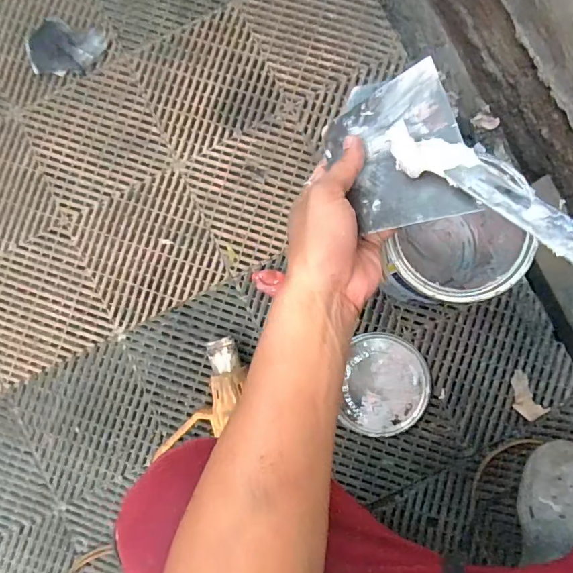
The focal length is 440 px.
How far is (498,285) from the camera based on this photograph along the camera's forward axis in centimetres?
47.9

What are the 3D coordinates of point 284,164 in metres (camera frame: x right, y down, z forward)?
(-0.003, -0.193, 0.698)

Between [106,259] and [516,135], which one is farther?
[516,135]

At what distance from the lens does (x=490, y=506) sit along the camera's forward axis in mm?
662

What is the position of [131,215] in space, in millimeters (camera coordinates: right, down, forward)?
(-248, -115, 709)

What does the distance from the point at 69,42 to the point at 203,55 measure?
217 mm

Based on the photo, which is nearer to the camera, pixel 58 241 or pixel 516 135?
pixel 58 241

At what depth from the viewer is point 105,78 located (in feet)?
2.36

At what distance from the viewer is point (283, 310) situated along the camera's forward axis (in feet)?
0.99

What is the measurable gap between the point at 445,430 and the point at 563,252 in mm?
498

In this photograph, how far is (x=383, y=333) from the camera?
0.68 m

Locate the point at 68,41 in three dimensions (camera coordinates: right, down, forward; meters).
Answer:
(-0.352, -0.395, 0.713)

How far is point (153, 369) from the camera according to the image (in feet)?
2.30

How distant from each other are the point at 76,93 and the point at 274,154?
13.40 inches

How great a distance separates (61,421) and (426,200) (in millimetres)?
659

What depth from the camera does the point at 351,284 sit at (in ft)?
1.04

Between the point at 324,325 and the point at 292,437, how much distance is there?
0.07 metres

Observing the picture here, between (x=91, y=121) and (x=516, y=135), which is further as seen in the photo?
(x=516, y=135)

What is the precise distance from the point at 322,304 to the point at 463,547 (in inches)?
22.47

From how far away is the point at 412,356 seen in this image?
0.67 m

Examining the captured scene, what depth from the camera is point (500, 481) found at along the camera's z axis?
0.66 meters
